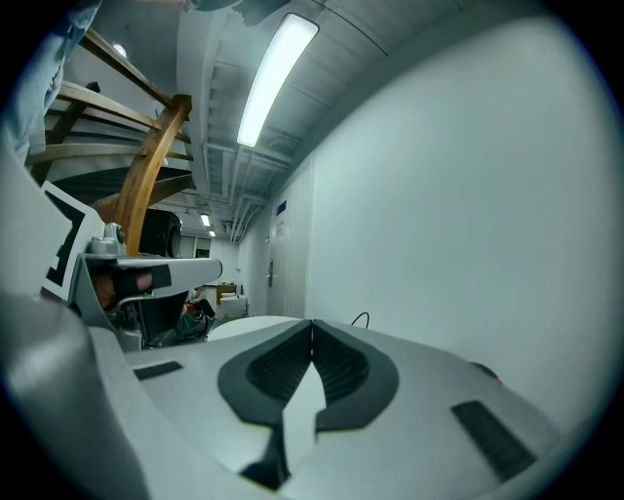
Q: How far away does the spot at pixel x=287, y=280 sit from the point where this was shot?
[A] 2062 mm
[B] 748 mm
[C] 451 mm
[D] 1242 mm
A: D
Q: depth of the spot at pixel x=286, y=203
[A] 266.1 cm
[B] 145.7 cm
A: B
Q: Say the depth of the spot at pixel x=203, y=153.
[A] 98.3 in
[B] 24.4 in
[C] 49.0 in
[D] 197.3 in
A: C
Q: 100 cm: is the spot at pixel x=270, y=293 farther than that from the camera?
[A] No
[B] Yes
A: B
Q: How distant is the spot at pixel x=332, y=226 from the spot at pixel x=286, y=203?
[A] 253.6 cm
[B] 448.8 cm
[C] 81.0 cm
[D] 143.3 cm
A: C
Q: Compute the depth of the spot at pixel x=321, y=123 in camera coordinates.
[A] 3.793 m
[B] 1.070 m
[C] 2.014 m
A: B
